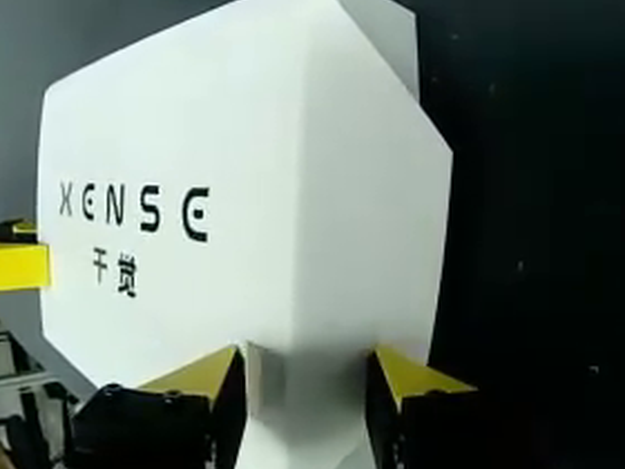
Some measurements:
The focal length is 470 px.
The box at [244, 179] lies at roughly 0.11 m from the camera.
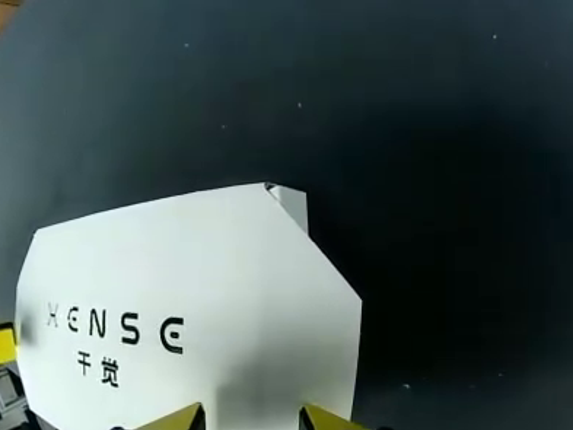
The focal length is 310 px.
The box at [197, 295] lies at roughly 0.12 m from the camera.
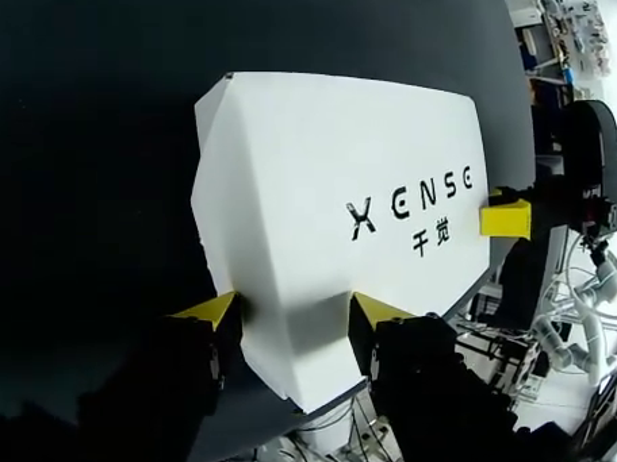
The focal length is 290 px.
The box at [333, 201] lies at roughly 0.11 m from the camera.
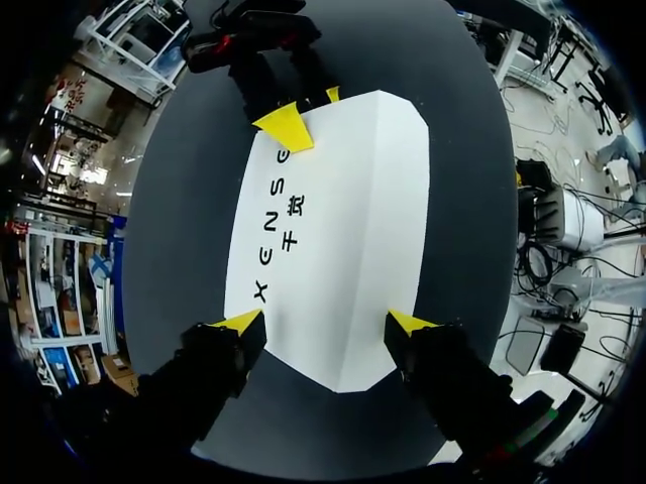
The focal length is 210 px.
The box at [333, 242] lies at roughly 0.12 m from the camera.
